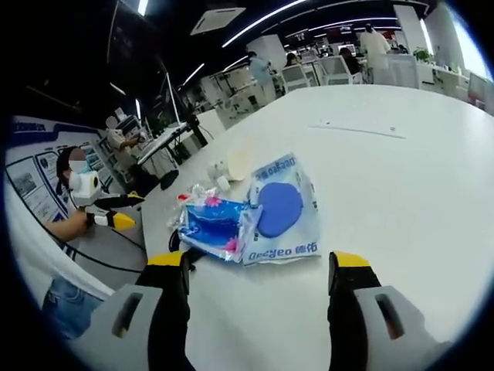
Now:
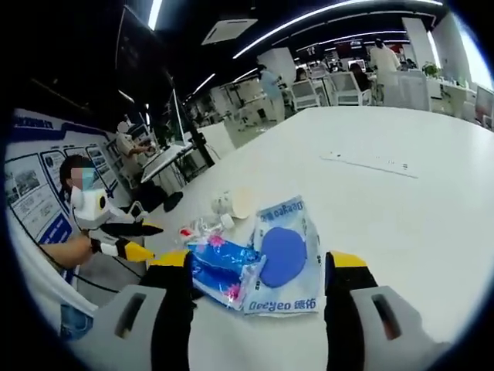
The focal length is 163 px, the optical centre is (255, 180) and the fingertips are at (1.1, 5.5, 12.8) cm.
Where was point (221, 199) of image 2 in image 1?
[217, 163]
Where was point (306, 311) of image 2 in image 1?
[307, 255]
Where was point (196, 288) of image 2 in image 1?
[194, 248]
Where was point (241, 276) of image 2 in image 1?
[239, 223]
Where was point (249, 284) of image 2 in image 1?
[248, 232]
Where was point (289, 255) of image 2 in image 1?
[285, 205]
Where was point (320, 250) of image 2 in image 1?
[315, 196]
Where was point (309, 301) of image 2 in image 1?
[309, 245]
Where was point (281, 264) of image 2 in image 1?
[278, 214]
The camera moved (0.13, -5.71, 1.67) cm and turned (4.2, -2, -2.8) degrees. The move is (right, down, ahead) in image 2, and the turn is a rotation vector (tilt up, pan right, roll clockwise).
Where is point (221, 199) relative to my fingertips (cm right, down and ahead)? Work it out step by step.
Same point in image 1: (217, 163)
Lens distortion: small
Without the rotation = (217, 163) rotated by (-4.2, 2, 2.8) degrees = (224, 173)
Parallax in y = 173 - 199 = -26 px
Pixels from centre = 173 - 180 = -7 px
Depth = (focal length · move down - pixels from centre · move ahead) / parallax = (163 · (-5.71) - (-7) · 1.67) / (-26) = (-930.73 - (-11.69)) / (-26) = -919.04 / (-26) = 35.3 cm
Right of the camera ≈ -7.6 cm
Down from the camera ≈ 4.1 cm
Offset = (right, down, depth) - fingertips = (-7.6, 4.1, 35.3) - (1.1, 5.5, 12.8) = (-8.7, -1.4, 22.5) cm
If I closed now, would that point be between the fingertips? no
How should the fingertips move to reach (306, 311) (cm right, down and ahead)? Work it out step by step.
Same point in image 1: (307, 255)
Lens distortion: too large to triangulate
Depth ≈ 14.2 cm
Right of the camera ≈ 6.1 cm
Down from the camera ≈ 15.9 cm
Offset = (right, down, depth) - fingertips = (6.1, 15.9, 14.2) - (1.1, 5.5, 12.8) = (5.0, 10.4, 1.4) cm
If I closed now, would that point be between the fingertips? no
